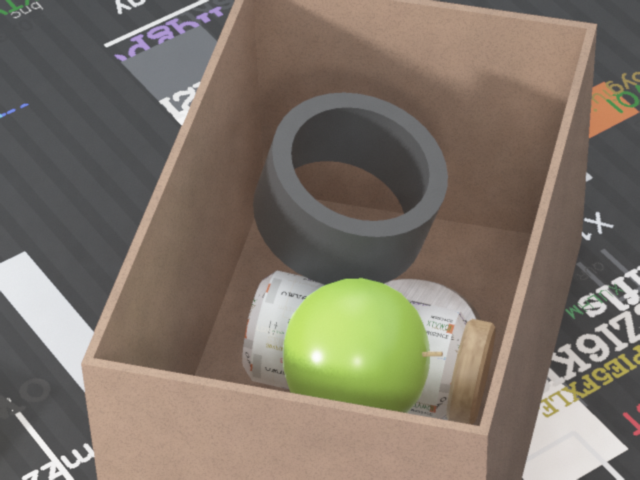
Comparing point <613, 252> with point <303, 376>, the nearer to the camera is point <303, 376>.
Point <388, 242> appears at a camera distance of 1.3 meters.
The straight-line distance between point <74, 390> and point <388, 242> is 0.2 meters.
